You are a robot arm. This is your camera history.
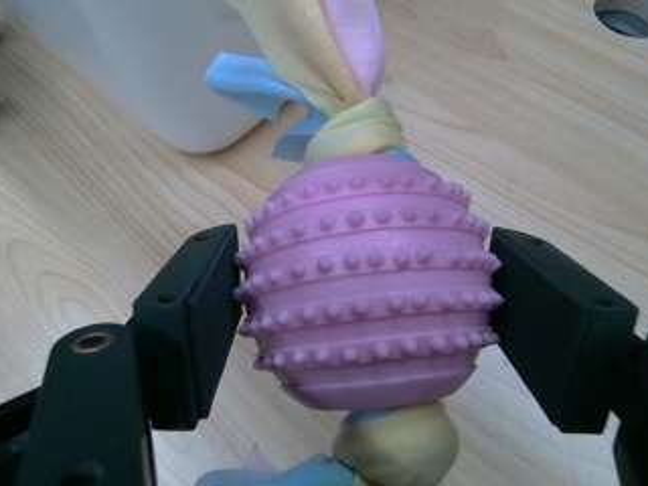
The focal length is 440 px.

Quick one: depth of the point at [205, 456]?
approximately 19.3 cm
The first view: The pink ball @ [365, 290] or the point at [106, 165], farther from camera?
the point at [106, 165]
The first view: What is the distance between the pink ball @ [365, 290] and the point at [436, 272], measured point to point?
approximately 1.3 cm
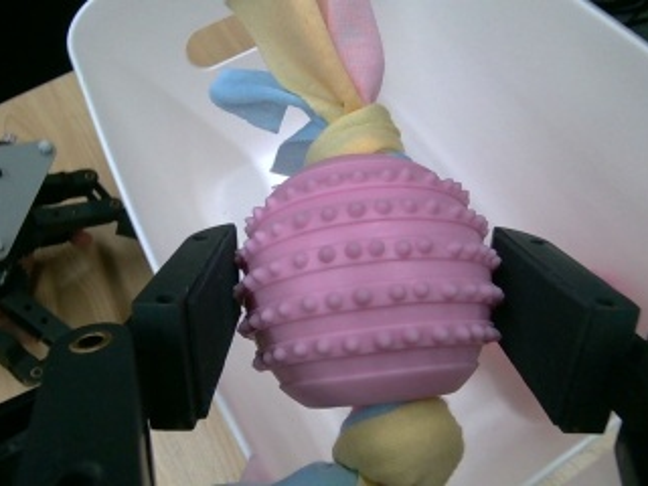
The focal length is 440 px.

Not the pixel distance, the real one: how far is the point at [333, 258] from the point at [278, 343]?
approximately 1.9 cm
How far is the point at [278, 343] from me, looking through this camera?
approximately 7.9 cm
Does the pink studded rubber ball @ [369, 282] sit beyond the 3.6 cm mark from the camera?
yep
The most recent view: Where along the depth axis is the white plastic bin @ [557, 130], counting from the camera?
approximately 20.7 cm
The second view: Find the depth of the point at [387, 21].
approximately 26.9 cm
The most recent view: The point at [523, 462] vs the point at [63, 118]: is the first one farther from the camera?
nope
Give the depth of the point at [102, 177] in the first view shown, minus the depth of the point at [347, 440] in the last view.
17.9 cm
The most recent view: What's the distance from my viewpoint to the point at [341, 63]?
approximately 9.7 cm
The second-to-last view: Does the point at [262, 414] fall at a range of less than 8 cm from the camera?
nope
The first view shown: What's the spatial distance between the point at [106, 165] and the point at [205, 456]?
approximately 17.5 cm
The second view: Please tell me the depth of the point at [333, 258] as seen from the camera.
approximately 7.6 cm
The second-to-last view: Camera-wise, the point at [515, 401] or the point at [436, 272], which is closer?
the point at [436, 272]
